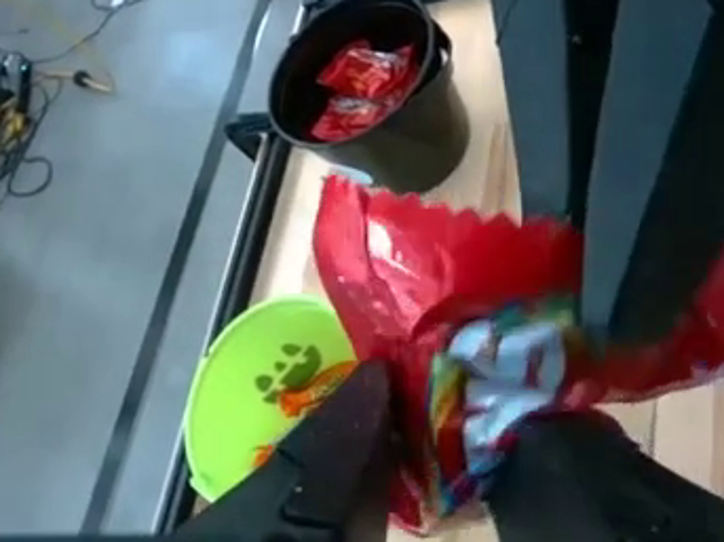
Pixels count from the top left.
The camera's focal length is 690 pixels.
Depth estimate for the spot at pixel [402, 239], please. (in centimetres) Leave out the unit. 9.6
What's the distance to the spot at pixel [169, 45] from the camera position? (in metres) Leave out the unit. 2.487
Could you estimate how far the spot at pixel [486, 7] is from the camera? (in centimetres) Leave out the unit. 62.9
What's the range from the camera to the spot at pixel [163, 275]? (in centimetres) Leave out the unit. 203.3
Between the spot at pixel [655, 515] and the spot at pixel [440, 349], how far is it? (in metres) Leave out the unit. 0.036
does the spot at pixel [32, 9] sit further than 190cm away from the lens Yes
